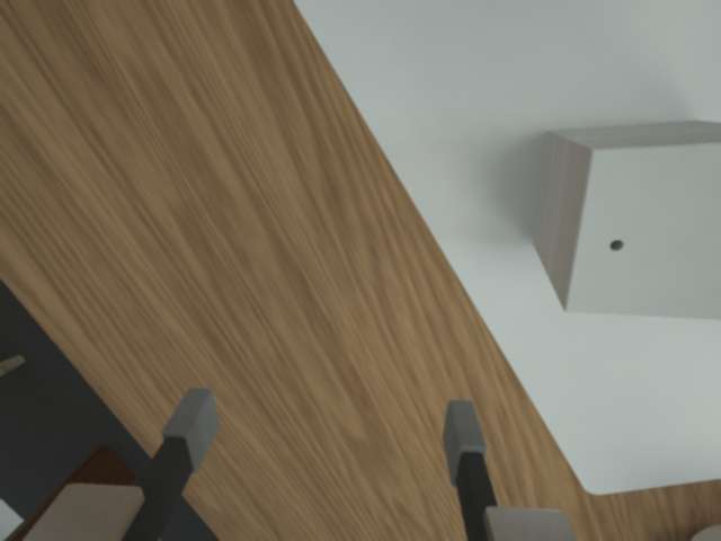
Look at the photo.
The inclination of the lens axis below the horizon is 61°.
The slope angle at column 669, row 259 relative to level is 0°.
